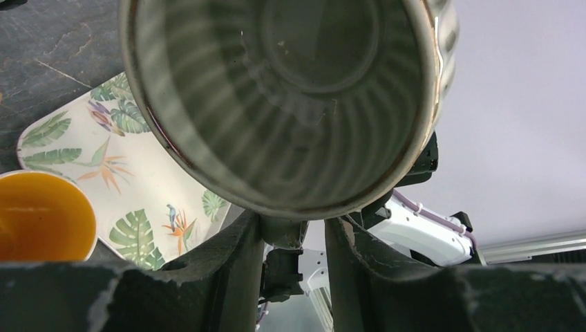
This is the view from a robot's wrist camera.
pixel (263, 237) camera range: 0.126 meters
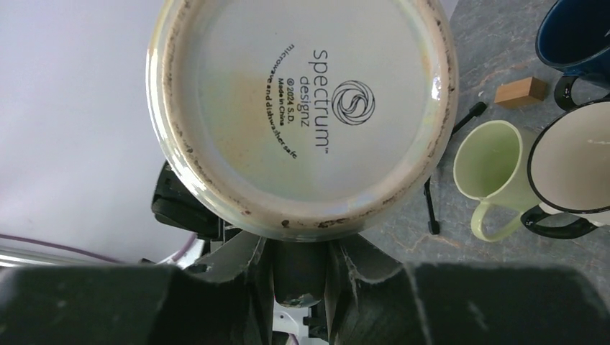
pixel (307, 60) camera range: 0.084 meters
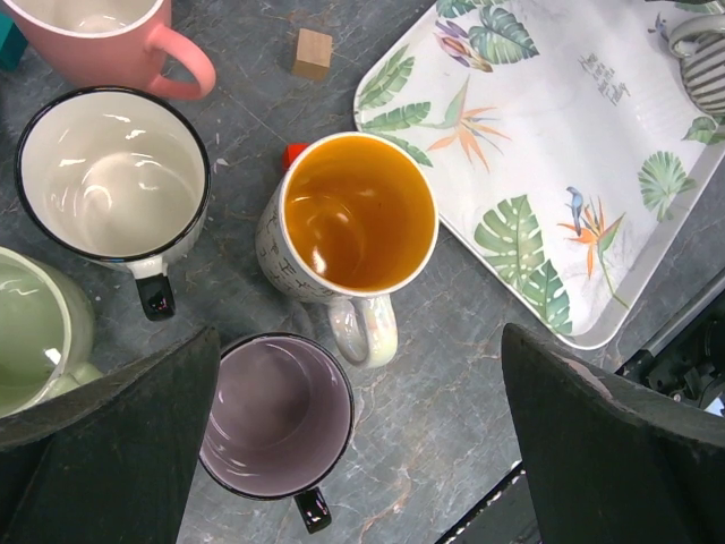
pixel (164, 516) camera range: 0.108 meters
